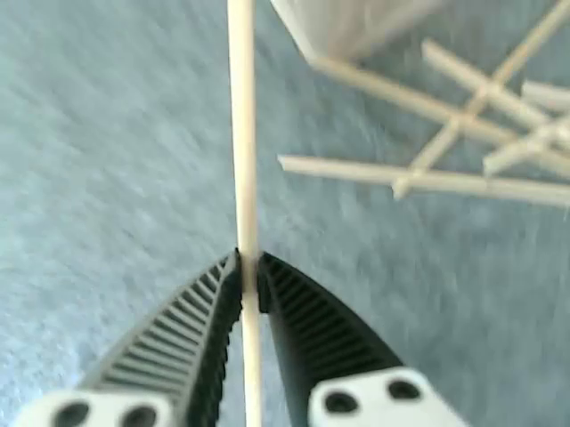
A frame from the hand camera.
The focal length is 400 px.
Is the camera more than 100 mm away from the surface at (x=282, y=191)?
yes
In the actual world, the surface at (x=269, y=156) is how far from the surface at (x=282, y=191) (millimeters)? Roughly is fine. Answer in a sentence.
From the surface at (x=269, y=156) to the surface at (x=282, y=191) it is 23 mm.
Along the viewing direction, how far away is the surface at (x=471, y=347) (millimeters)? Roughly is fine. Answer in a sentence.
The distance from the camera to the surface at (x=471, y=347) is 244 mm.
Can you measure the surface at (x=188, y=221) to the surface at (x=407, y=31) (millimeters)? Roughly is fine. Answer in a sentence.
The estimated distance from the surface at (x=407, y=31) to the surface at (x=188, y=221) is 173 mm.
I need to know if the surface at (x=295, y=213) is closer than 110 mm to the camera.
no
Find the depth of the surface at (x=39, y=222). Use millimeters. Roughly is fine. Answer in a sentence.
Measured from the camera, the surface at (x=39, y=222) is 275 mm away.
What depth does the camera see the surface at (x=269, y=156) at (millimeters)? Roughly is fine. Answer in a sentence.
The camera's distance to the surface at (x=269, y=156) comes out to 248 mm.
How long would a straight line from the surface at (x=471, y=347) to the surface at (x=39, y=222) be (millimeters)? Roughly is fine. Answer in a sentence.
A string stretched from the surface at (x=471, y=347) to the surface at (x=39, y=222) would measure 291 mm.
